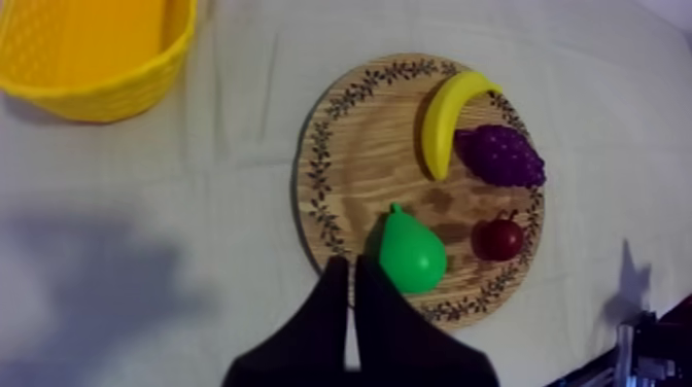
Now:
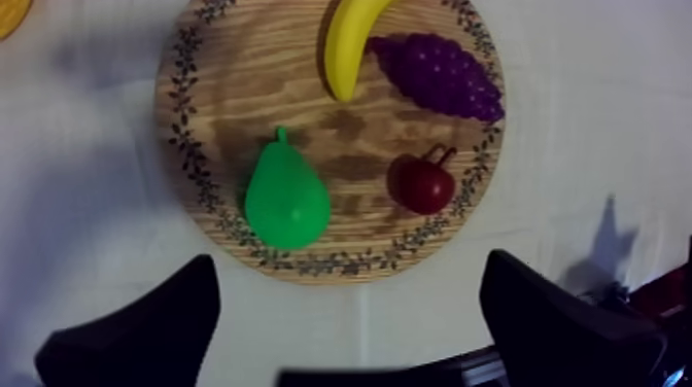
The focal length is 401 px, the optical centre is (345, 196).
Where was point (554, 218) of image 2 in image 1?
[588, 262]
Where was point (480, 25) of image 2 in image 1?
[517, 118]
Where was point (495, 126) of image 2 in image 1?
[538, 192]
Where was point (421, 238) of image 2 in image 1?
[501, 284]
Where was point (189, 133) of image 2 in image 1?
[326, 207]
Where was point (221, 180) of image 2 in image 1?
[352, 247]
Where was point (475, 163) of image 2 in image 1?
[529, 221]
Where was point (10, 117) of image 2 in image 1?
[144, 187]
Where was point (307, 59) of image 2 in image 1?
[408, 150]
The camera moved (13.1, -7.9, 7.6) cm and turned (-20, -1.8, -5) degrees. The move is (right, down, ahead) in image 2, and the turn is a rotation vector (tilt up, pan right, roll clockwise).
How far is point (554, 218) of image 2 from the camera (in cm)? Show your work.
In image 1: (588, 262)
Lens distortion: too large to triangulate
Estimated depth ≈ 45.7 cm
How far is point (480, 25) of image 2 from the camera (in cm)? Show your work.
In image 1: (517, 118)
Lens distortion: too large to triangulate
Estimated depth ≈ 36.9 cm
